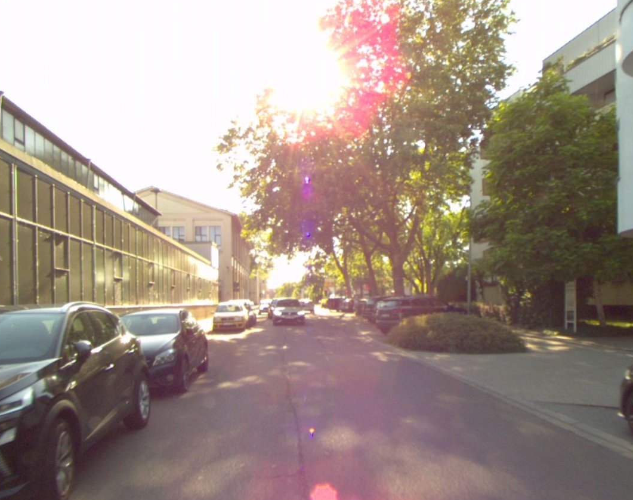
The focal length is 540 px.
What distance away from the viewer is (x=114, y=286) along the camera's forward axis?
18260 millimetres

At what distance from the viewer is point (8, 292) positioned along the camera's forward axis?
1115 cm

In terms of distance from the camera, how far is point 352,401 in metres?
8.75

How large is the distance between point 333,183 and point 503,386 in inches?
810

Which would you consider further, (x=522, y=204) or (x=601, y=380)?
(x=522, y=204)

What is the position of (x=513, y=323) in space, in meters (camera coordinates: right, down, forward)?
(8.95, 3.38, 24.74)

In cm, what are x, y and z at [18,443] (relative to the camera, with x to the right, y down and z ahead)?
(-197, 127, 342)

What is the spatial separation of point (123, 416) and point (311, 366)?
757cm

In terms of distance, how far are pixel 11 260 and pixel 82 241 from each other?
418 cm

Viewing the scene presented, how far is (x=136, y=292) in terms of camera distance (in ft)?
69.0

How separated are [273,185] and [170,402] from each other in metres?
23.7

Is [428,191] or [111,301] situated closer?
[111,301]

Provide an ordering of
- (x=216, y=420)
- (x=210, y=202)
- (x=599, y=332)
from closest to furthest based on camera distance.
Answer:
(x=216, y=420), (x=599, y=332), (x=210, y=202)

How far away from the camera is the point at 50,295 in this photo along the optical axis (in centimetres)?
1323

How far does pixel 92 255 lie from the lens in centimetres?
1618

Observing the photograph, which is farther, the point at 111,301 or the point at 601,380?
the point at 111,301

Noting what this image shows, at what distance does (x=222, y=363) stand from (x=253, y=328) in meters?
15.9

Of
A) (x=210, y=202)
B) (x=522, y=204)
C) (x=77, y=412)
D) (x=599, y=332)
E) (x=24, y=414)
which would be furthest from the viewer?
(x=210, y=202)

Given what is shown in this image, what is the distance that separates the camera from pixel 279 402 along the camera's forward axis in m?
8.39

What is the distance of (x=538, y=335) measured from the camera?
69.2 ft

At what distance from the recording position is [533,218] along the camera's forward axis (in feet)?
62.7

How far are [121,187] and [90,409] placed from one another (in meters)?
36.6

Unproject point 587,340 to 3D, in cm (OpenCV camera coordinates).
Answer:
(916, 312, 1832)
